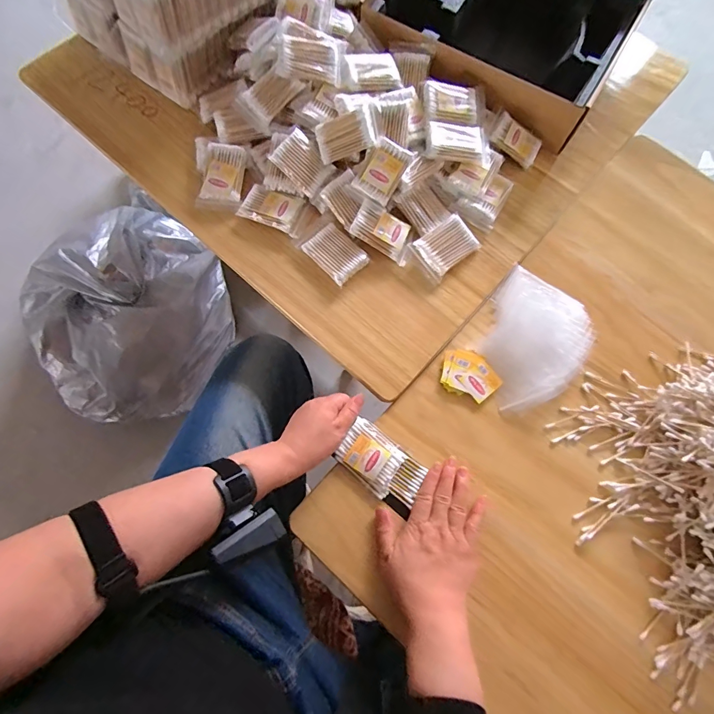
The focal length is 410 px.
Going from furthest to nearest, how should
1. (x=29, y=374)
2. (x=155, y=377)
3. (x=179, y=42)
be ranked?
(x=29, y=374) > (x=155, y=377) > (x=179, y=42)

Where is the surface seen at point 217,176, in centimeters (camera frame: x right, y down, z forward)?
(-19.6, -25.4, 58.4)

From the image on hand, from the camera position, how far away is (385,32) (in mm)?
620

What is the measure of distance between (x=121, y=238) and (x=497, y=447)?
82.3 centimetres

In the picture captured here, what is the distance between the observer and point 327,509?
47.7 centimetres

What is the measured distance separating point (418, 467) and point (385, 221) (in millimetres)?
323

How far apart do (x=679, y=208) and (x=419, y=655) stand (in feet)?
2.24

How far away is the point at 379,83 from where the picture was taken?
1.908ft

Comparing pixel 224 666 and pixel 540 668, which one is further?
pixel 540 668

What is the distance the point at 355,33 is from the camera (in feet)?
2.00

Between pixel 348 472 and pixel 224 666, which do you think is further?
pixel 348 472

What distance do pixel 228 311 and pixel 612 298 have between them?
2.670 feet

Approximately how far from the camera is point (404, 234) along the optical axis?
1.855 ft

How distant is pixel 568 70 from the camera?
0.62 m

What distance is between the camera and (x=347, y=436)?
0.50m

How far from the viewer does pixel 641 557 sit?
0.48 m

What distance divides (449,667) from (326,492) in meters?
0.20

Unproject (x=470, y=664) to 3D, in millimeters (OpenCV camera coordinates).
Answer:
(101, 273, 368)

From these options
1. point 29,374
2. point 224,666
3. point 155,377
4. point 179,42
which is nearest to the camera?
point 224,666

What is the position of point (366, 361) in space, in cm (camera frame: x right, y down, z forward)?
(1.2, 0.6, 53.3)

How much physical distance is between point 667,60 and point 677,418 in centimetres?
61.9

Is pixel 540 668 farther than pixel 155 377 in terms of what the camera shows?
No

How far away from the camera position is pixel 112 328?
836 mm
